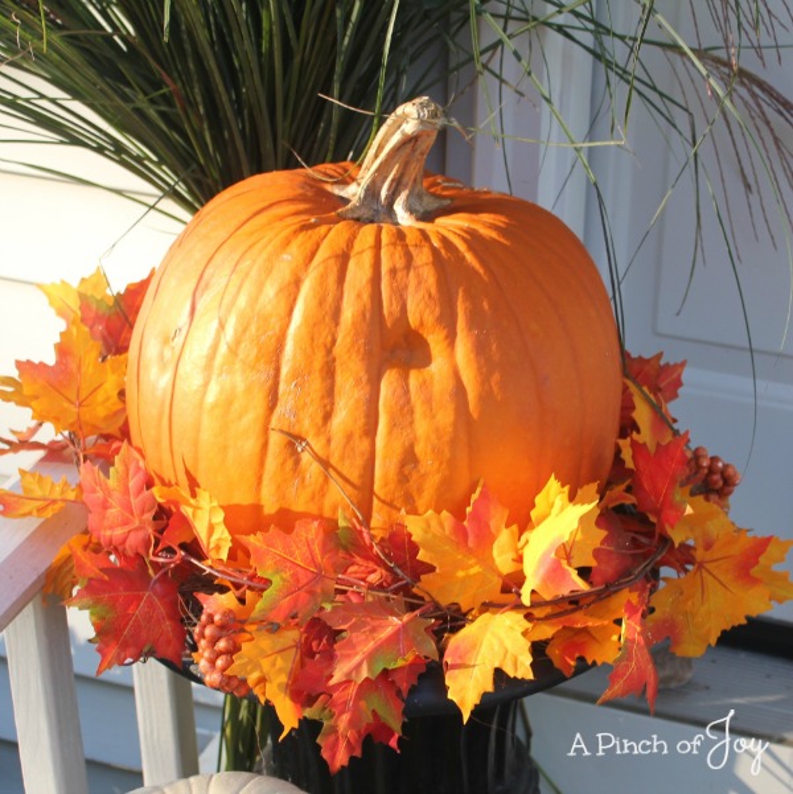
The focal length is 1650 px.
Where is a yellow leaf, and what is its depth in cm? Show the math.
Location: (553, 543)
Edge pixels: (542, 597), (565, 486)
Size in pixels = √((565 − 542)² + (597 − 486)²) = 113 px
Physical size ≈ 6.6 cm
Distance = focal length × physical size / size in pixels = 1650 × 6.6 / 113 = 96.4 cm
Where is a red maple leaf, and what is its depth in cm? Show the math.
Location: (633, 655)
Edge pixels: (631, 694), (639, 585)
Size in pixels = √((639 − 631)² + (694 − 585)²) = 109 px
Physical size ≈ 6.4 cm
Distance = focal length × physical size / size in pixels = 1650 × 6.4 / 109 = 96.9 cm
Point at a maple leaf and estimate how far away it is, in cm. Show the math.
Location: (711, 593)
Edge pixels: (658, 641), (764, 538)
Size in pixels = √((764 − 658)² + (641 − 538)²) = 148 px
Physical size ≈ 9.3 cm
Distance = focal length × physical size / size in pixels = 1650 × 9.3 / 148 = 103.7 cm
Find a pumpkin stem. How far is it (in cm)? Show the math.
Location: (397, 168)
Edge pixels: (373, 222), (428, 97)
Size in pixels = √((428 − 373)² + (222 − 97)²) = 137 px
Physical size ≈ 8.8 cm
Distance = focal length × physical size / size in pixels = 1650 × 8.8 / 137 = 106.0 cm
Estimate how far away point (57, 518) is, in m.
1.136
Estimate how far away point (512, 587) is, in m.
0.995
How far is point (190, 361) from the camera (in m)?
1.041
